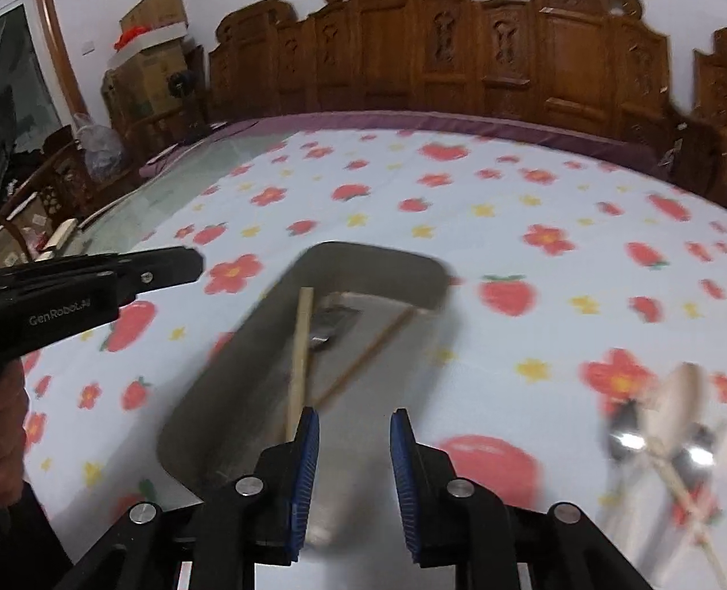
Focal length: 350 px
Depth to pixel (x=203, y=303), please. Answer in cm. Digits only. 34.2
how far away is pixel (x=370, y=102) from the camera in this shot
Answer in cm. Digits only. 127.2
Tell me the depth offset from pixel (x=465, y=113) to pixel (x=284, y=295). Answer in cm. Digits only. -84.9
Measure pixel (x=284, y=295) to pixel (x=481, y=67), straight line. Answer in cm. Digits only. 119.4
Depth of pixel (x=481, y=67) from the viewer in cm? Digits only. 100.6
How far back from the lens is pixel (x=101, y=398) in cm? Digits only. 26.6
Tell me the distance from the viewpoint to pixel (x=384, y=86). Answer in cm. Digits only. 121.4
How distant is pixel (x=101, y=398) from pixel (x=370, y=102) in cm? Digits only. 136.2
